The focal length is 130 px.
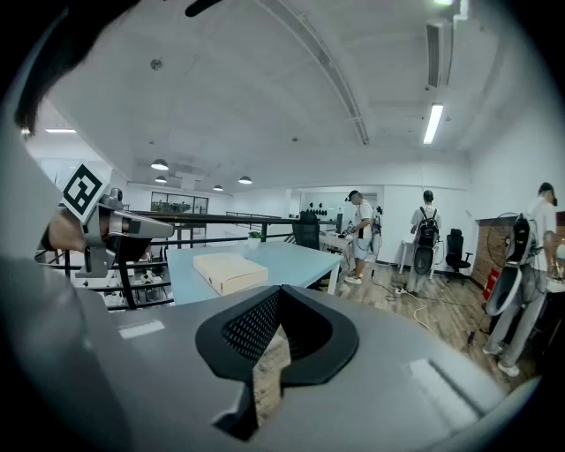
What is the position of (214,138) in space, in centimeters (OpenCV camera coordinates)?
(-228.9, -280.8, 374.2)

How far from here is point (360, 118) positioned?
7.744 ft

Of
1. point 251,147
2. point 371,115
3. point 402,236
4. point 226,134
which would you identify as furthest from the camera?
point 251,147

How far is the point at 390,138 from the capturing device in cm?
279.3

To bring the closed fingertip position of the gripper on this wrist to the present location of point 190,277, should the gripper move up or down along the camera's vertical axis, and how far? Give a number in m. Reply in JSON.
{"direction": "down", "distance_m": 0.199}

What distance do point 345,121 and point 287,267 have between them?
12.639 ft

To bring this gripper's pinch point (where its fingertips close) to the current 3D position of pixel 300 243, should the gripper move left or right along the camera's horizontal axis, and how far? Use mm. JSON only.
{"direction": "right", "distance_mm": 263}

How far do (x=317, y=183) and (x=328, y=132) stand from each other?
5.586ft

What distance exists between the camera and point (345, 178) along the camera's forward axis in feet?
12.798

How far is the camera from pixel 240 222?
1355 mm

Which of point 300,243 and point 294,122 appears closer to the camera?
point 300,243

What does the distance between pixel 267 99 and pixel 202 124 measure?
211.8 centimetres

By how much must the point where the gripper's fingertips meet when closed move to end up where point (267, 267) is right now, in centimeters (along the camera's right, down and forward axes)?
(-8.8, 21.9, 67.6)

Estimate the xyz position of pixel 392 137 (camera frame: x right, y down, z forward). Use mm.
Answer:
(3068, -2381, 2730)

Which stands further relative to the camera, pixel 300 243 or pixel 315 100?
pixel 315 100

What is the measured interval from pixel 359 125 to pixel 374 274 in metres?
3.606

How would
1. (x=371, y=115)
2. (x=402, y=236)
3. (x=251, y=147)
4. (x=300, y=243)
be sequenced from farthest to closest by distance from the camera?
(x=251, y=147), (x=402, y=236), (x=371, y=115), (x=300, y=243)

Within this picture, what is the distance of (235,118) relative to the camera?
3.005 meters

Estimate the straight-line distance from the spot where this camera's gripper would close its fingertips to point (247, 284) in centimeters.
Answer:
49.5

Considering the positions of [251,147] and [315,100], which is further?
[251,147]

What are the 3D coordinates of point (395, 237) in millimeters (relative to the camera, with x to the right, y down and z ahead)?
(3093, 405, 3001)

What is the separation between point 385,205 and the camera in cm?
322.8

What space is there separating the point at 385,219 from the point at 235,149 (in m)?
5.539

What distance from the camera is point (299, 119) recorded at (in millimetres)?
3027

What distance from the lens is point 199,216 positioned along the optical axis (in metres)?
1.035

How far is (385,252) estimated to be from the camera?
10.399ft

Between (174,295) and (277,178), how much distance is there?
5386 mm
